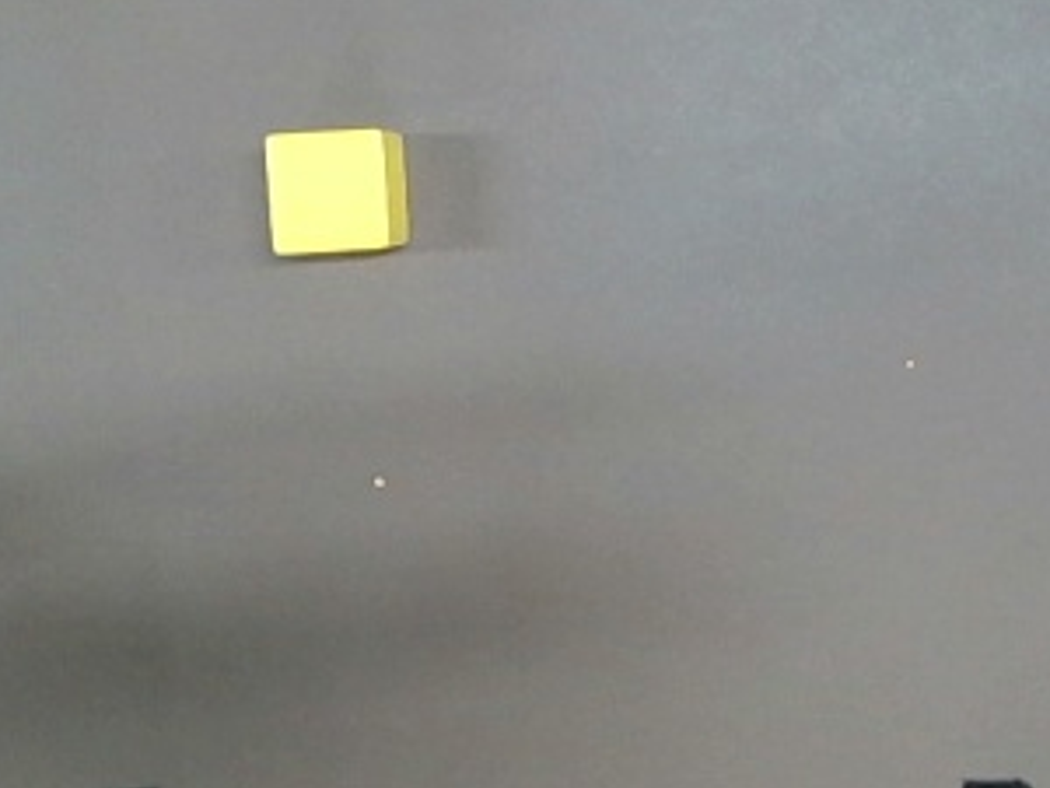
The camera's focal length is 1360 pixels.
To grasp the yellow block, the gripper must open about 5.5 centimetres.
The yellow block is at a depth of 55.7 centimetres.
